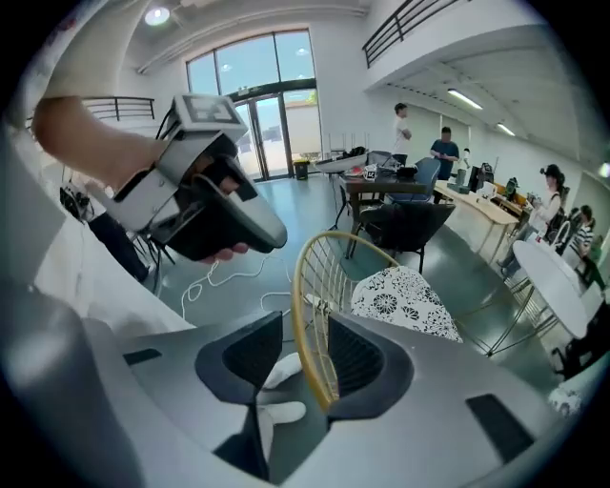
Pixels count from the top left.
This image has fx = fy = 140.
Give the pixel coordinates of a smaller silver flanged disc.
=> Not in this picture.
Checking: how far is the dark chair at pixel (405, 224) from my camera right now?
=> 505 mm.
